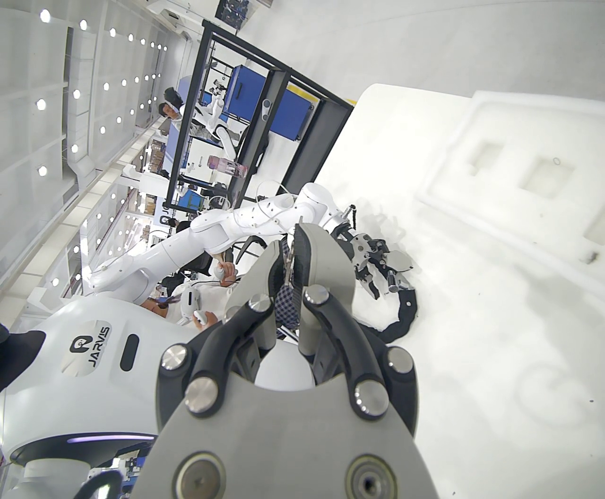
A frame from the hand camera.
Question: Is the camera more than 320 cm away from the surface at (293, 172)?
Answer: No.

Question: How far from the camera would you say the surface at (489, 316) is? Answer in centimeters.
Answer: It's roughly 31.5 cm from the lens.

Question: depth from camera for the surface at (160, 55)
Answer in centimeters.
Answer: 542.9 cm.

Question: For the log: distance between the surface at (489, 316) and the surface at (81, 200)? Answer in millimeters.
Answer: The distance is about 6595 mm.

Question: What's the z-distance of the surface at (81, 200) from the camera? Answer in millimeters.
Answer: Somewhere near 4658 mm.

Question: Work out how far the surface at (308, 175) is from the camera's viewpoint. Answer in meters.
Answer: Somewhere near 1.361 m.

